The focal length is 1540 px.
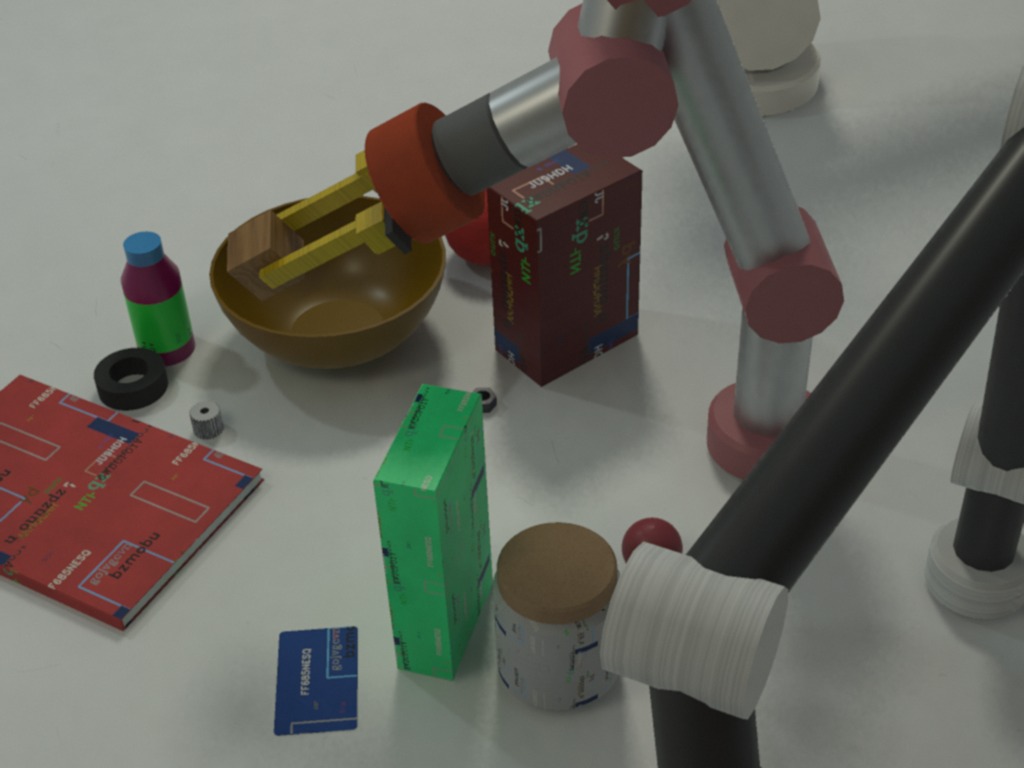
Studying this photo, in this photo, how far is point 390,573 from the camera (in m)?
0.960

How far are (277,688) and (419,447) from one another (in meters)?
0.210

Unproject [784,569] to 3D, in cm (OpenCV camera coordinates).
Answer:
(10.6, 7.2, 59.8)

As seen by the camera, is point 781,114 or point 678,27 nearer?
point 678,27

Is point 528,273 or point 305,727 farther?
point 528,273

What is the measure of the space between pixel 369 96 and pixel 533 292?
49.5cm

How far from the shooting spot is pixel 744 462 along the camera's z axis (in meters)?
1.132

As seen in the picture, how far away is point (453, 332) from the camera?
50.83 inches

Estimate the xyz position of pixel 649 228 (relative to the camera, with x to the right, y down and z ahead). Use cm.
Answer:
(12.5, -14.1, 139.4)

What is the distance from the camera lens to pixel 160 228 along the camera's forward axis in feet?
4.657

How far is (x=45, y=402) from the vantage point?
1.223 meters

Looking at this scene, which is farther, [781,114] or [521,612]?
[781,114]

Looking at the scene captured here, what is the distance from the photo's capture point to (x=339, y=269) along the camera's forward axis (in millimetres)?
1333

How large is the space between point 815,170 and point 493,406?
0.445 meters

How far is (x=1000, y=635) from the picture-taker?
1.030 m

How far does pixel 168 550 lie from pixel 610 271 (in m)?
0.401

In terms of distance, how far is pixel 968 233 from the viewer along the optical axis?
66.3 cm

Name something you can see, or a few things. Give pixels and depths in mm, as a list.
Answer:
- box (435, 530): 921 mm
- jar (553, 614): 932 mm
